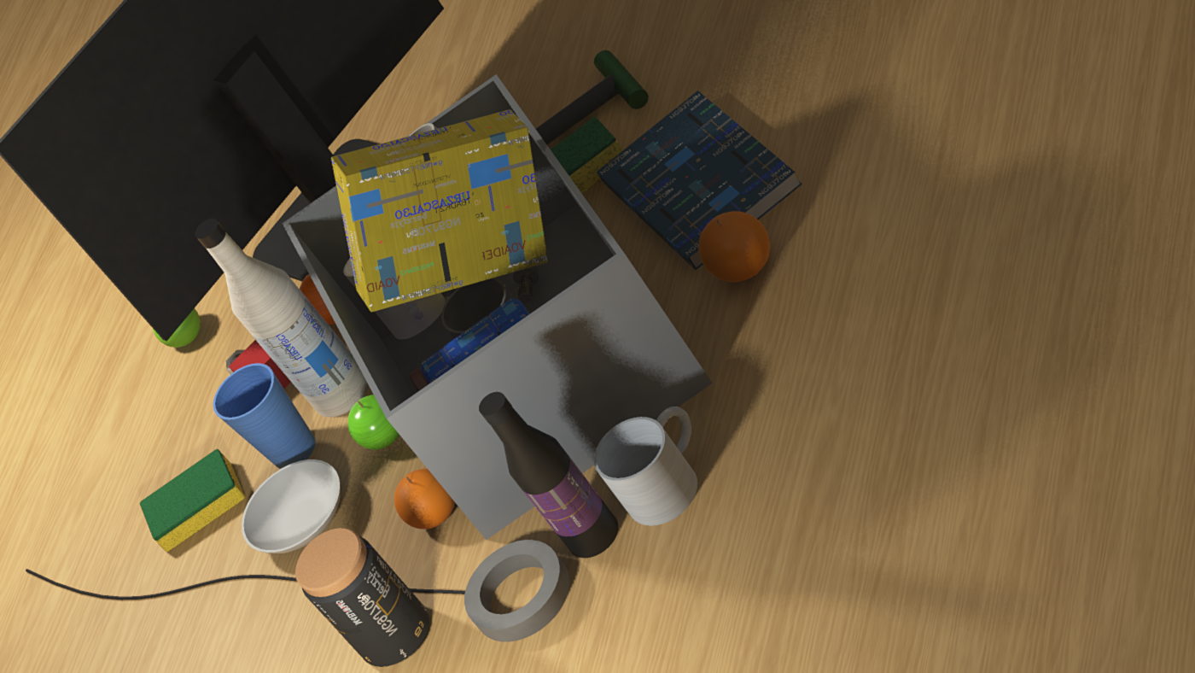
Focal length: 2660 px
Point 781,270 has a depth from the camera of 2.96 meters.
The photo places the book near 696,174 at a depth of 3.10 meters.
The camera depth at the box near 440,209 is 2.88 meters.
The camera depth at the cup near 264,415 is 3.05 meters.
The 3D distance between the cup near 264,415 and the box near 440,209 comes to 0.35 meters.
